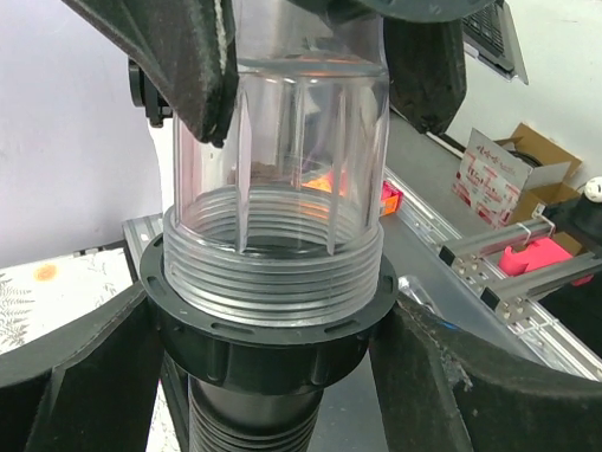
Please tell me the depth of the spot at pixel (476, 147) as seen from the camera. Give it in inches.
88.6 inches.

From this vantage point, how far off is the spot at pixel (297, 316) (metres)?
0.103 metres.

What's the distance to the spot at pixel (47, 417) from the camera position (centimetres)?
6.7 centimetres.

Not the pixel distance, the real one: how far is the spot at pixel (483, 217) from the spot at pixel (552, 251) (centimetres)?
144.3 centimetres.

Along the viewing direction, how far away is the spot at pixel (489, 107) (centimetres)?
251.4 centimetres.

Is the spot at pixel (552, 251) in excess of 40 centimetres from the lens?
Yes.

